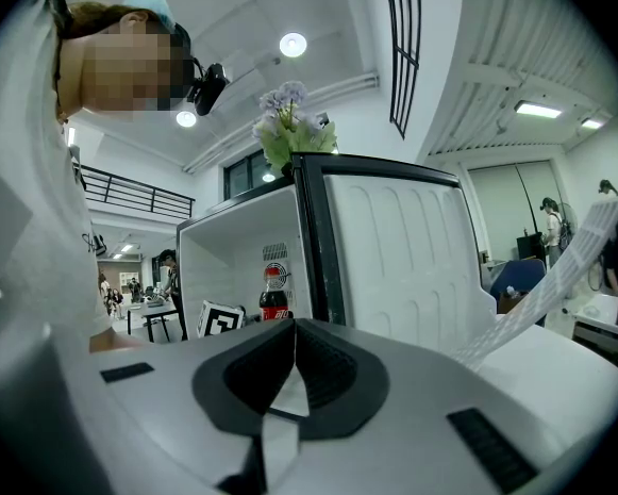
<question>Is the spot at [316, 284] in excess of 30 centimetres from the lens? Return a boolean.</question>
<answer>false</answer>
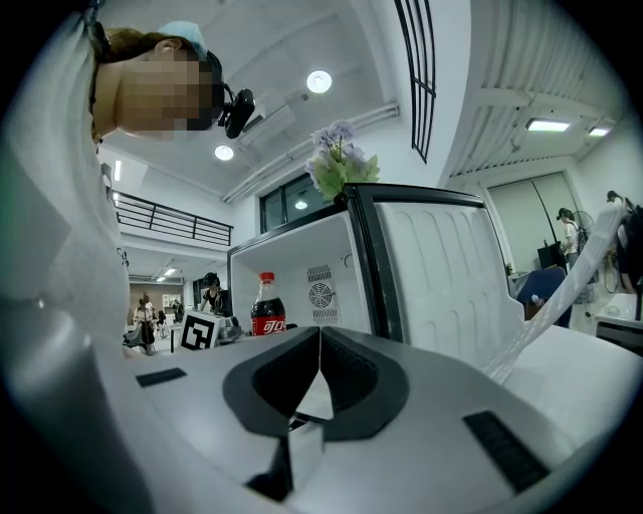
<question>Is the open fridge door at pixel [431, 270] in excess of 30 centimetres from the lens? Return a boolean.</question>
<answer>false</answer>
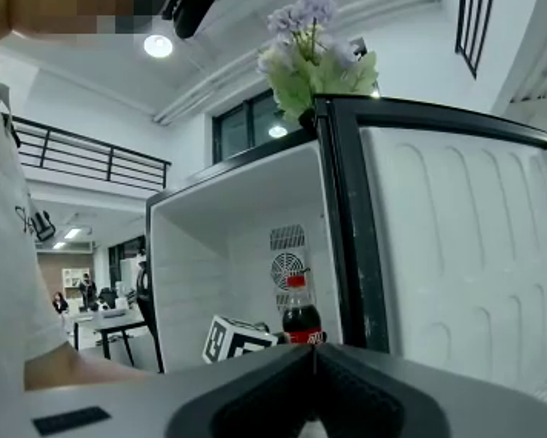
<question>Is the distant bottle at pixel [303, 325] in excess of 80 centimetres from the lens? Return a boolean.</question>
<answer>false</answer>
